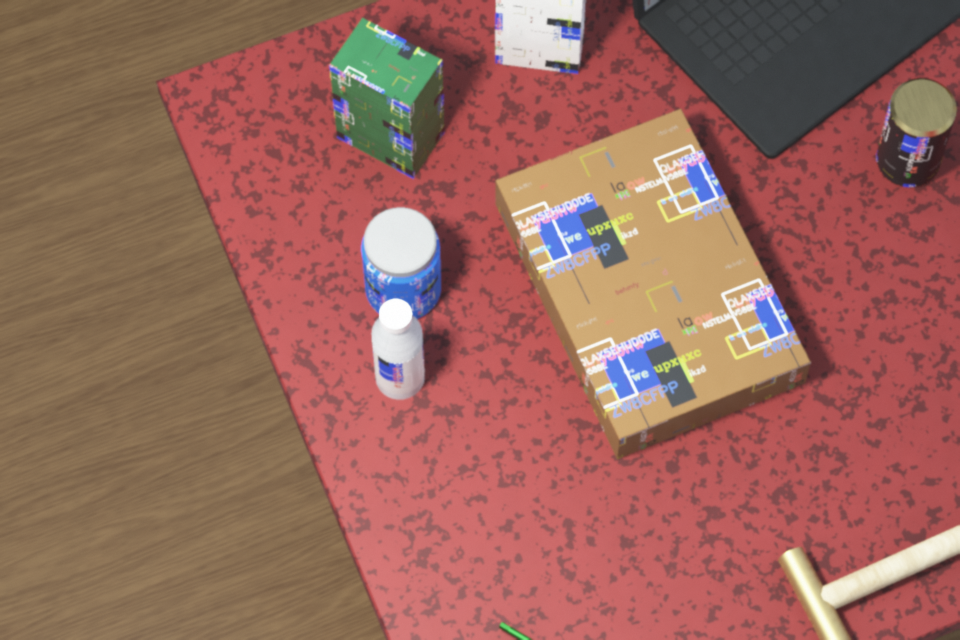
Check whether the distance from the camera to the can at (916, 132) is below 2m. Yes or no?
no
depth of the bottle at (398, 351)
I'd say 2.88m.
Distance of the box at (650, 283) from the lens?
Maybe 2.98m.
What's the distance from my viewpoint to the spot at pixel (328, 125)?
That's 3.11m.
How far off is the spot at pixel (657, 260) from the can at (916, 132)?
Around 0.28m, point to point.
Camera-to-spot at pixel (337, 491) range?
That's 2.95m.
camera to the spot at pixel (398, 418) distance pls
2.98m or so.
